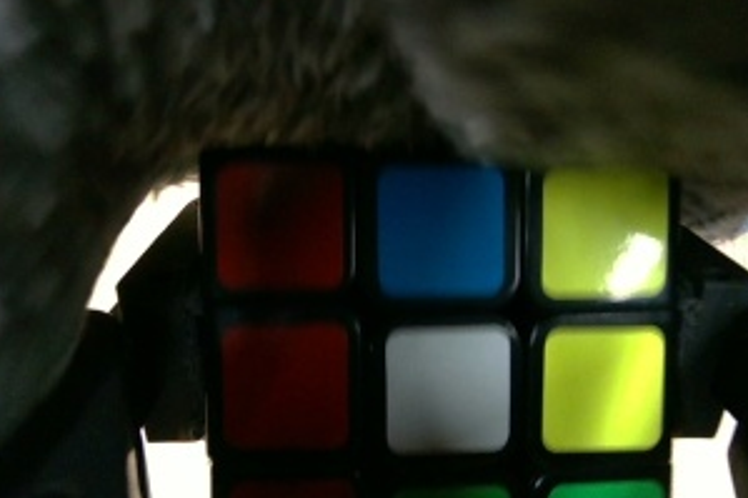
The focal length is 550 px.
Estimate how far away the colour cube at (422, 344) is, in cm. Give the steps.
True size ≈ 6.1 cm
Endpoints: (208, 344), (674, 344)
Size in the image = 674 - 208 = 466 px
Depth = focal length · true size / size in the image = 550 · 6.1 / 466 = 7.2 cm
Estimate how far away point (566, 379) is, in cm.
7.1
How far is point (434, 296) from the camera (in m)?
0.070
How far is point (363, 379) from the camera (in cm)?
7.0
